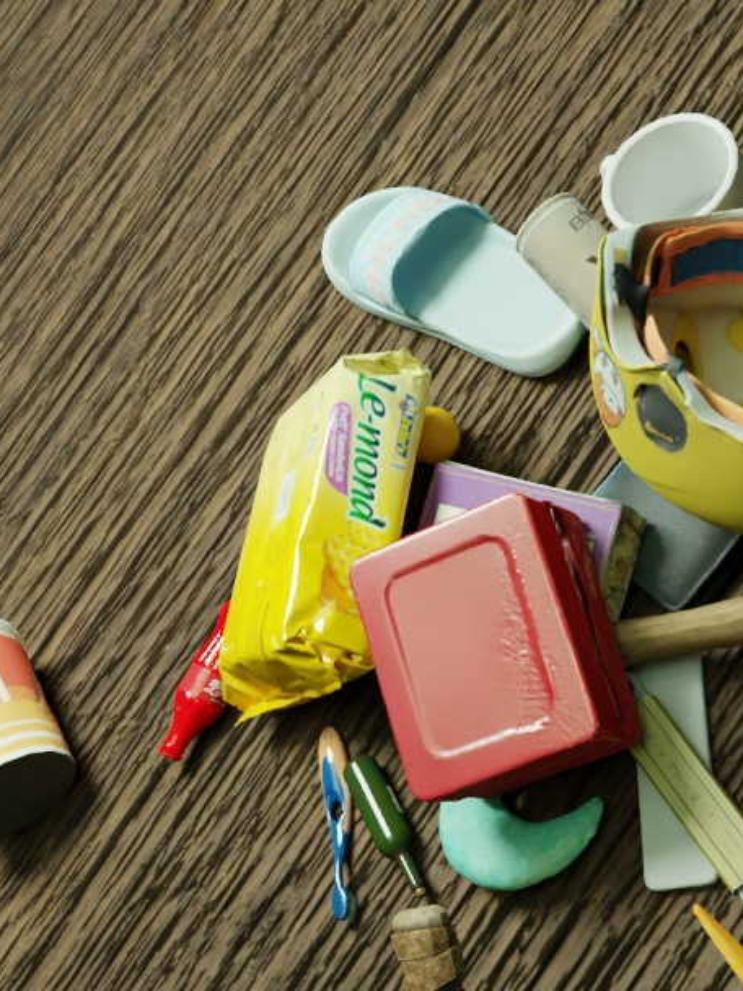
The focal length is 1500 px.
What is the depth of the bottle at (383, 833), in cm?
95.6
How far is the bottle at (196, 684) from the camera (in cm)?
105.7
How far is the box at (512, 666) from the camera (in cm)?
87.5
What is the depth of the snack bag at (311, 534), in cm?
99.7
